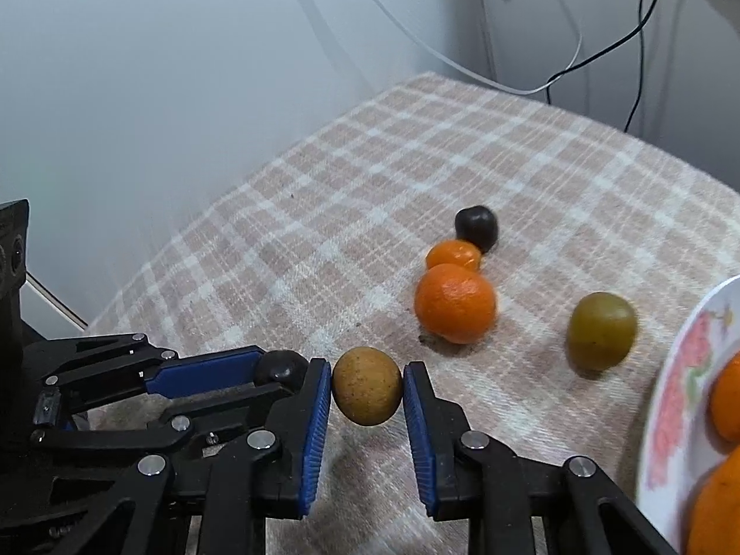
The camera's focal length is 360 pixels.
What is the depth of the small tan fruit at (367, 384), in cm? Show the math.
True size ≈ 2.8 cm
Edges: (367, 346), (367, 426)
Size in the image = 426 − 346 = 80 px
Depth = focal length × true size / size in the image = 360 × 2.8 / 80 = 12.6 cm
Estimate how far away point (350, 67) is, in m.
0.338
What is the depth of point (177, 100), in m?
0.257
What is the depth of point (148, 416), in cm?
18.4
